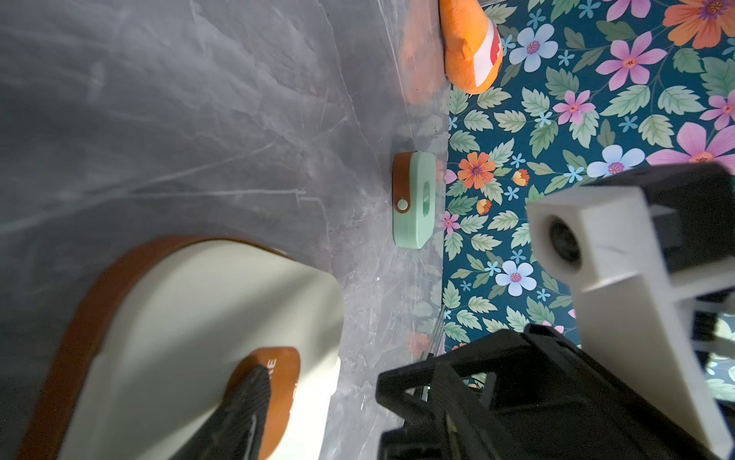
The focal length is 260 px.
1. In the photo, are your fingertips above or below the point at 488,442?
Above.
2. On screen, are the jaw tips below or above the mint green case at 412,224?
Below.
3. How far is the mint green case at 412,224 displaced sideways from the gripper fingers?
Right: 6 cm.
